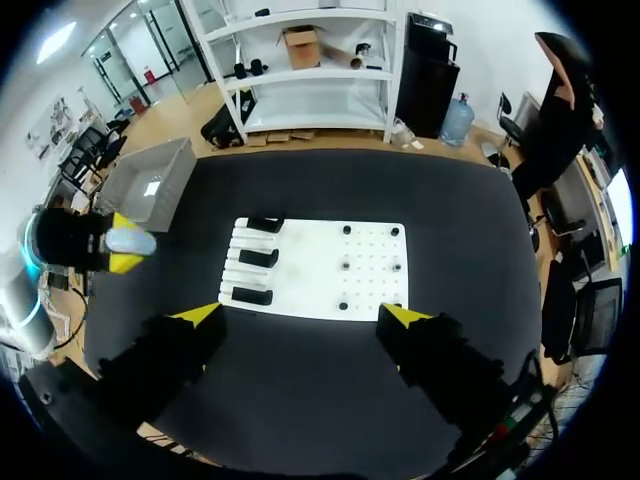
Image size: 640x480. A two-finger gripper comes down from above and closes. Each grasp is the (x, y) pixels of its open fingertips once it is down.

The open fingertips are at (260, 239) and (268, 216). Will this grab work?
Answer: Yes

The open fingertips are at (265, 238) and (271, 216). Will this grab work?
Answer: Yes

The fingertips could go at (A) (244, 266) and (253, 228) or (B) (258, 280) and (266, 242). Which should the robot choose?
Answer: B

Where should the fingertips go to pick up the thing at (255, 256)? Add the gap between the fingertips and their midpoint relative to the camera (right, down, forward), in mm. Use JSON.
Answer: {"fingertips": [[260, 273], [264, 248]], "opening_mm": 42, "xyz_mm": [-72, 44, 327]}

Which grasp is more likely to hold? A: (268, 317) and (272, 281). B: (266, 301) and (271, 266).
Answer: A

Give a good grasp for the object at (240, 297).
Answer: [[254, 311], [258, 285]]

